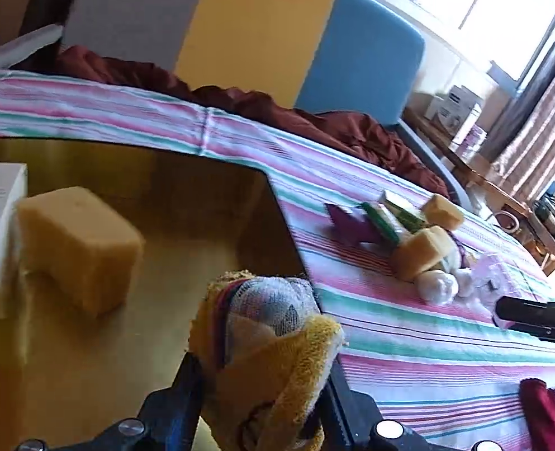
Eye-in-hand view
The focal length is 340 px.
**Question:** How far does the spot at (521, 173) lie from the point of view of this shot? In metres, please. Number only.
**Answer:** 1.495

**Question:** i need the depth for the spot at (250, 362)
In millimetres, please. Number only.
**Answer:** 92

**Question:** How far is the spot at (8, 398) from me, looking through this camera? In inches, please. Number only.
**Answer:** 4.8

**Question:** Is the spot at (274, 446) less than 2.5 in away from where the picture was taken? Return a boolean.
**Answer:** False

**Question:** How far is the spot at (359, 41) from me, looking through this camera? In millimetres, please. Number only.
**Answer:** 963

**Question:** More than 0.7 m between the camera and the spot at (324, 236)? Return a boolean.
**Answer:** False

